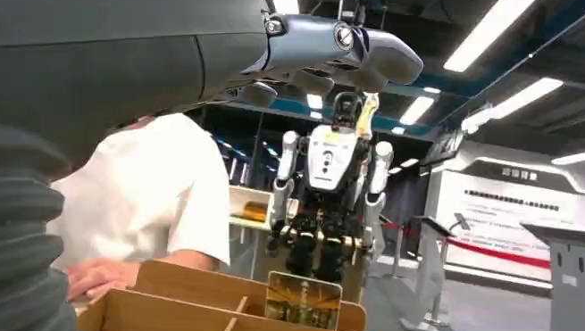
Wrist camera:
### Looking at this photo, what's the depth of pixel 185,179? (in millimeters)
896 mm.

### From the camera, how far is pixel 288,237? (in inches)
91.6 in.

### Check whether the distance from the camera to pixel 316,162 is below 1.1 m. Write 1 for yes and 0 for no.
0

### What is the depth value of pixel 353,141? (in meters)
2.086 m.

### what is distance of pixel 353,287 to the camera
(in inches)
99.1 in.

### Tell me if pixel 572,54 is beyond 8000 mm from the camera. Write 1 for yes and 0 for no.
0

